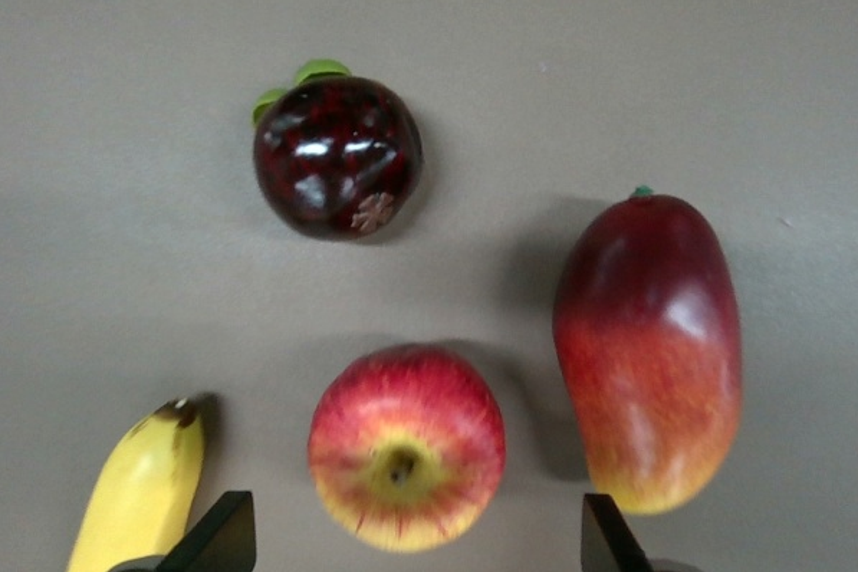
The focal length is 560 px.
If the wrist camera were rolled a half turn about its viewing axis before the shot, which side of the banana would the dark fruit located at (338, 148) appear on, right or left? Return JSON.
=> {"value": "left"}
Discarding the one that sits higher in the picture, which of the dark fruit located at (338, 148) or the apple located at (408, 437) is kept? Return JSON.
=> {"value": "the apple"}
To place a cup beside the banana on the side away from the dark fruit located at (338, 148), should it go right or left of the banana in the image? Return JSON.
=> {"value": "left"}
